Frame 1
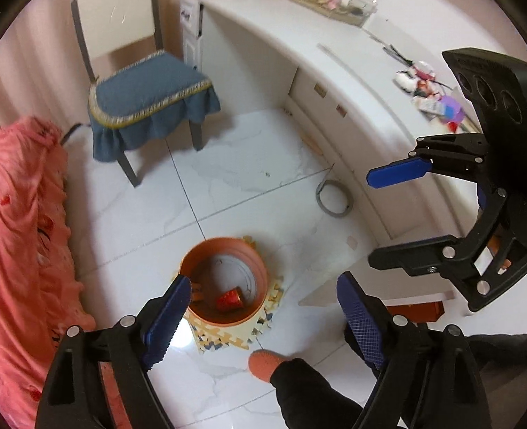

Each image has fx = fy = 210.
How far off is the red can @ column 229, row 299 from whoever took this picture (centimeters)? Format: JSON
{"estimate_cm": 64.2}

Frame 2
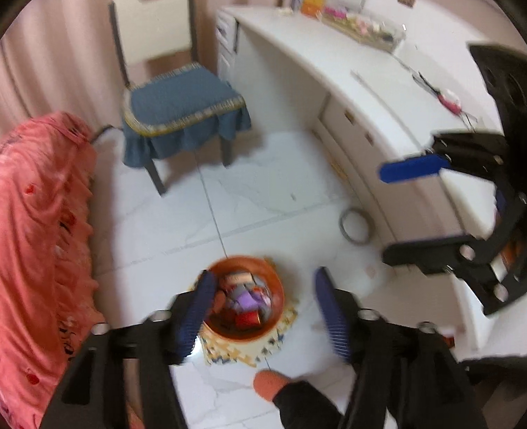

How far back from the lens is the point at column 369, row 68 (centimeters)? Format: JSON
{"estimate_cm": 37.3}

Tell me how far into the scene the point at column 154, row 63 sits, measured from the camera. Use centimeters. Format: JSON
{"estimate_cm": 82.6}

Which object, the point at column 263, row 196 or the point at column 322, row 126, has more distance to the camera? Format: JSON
{"estimate": "point at column 322, row 126"}

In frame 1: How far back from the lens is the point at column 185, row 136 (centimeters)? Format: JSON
{"estimate_cm": 102.4}

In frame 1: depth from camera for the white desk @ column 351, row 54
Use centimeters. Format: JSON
{"estimate_cm": 32.5}

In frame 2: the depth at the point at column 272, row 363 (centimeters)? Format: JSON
{"estimate_cm": 68.1}

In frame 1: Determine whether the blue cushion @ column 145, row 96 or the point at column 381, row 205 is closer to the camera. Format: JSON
{"estimate": "blue cushion @ column 145, row 96"}

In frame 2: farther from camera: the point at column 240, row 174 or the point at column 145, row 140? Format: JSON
{"estimate": "point at column 240, row 174"}

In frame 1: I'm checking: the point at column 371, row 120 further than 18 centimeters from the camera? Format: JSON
{"estimate": true}

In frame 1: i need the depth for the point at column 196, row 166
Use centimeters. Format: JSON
{"estimate_cm": 96.6}

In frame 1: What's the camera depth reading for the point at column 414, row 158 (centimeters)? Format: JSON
{"estimate_cm": 13.5}

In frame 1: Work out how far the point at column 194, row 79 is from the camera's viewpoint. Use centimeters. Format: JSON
{"estimate_cm": 63.2}

